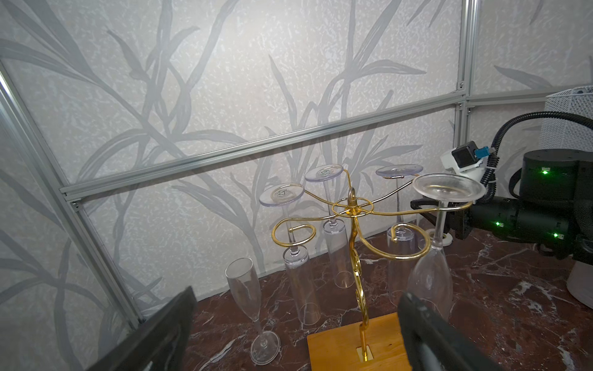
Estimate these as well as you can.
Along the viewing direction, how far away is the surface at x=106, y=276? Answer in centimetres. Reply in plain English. 54.8 centimeters from the camera.
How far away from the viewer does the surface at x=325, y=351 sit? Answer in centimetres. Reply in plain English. Looks like 41.6 centimeters.
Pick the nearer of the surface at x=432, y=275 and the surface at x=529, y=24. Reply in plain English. Closer: the surface at x=432, y=275
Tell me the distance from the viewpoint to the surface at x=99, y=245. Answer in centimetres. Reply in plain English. Maybe 54.1 centimeters.
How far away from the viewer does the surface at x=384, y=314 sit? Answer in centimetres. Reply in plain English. 48.2 centimeters from the camera.
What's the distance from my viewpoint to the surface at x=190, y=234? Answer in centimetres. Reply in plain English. Looks like 61.6 centimeters.
